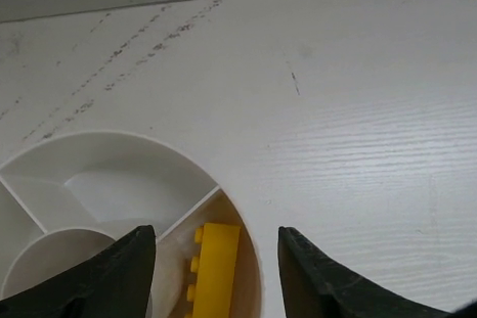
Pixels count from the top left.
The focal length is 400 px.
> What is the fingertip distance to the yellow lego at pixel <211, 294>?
Roughly 71 mm.
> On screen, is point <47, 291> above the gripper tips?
No.
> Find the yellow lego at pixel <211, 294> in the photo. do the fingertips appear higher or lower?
Higher.
